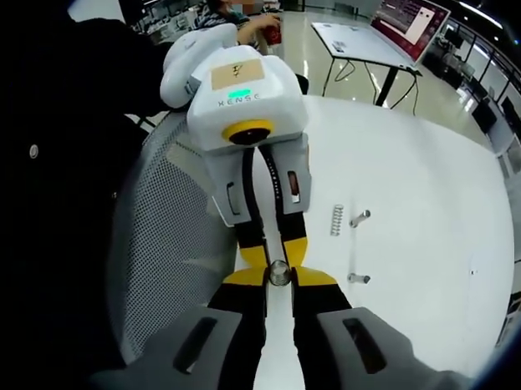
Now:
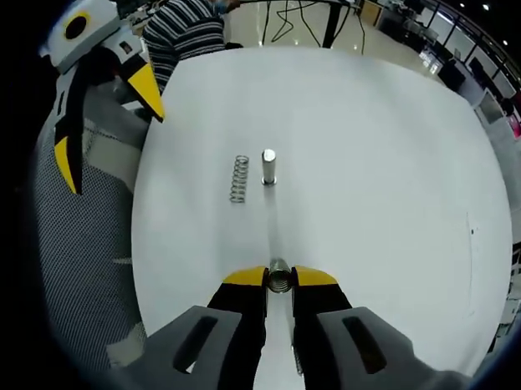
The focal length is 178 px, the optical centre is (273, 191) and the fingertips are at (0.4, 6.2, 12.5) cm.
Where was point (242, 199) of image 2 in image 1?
[338, 234]
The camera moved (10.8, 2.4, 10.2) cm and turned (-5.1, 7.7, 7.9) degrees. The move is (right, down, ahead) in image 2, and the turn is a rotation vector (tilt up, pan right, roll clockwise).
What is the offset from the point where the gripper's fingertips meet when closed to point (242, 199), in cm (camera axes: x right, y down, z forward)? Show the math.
In image 1: (338, 234)
Lens distortion: too large to triangulate
Depth by eye ~ 18.7 cm
Right of the camera = (x - centre x) * depth / focal length = (242 - 273) * 18.7 / 178 = -3.3 cm
Down from the camera = (y - centre y) * depth / focal length = (199 - 191) * 18.7 / 178 = 0.8 cm
Offset = (right, down, depth) - fingertips = (-3.3, 0.8, 18.7) - (0.4, 6.2, 12.5) = (-3.7, -5.4, 6.2) cm
Between the fingers? no
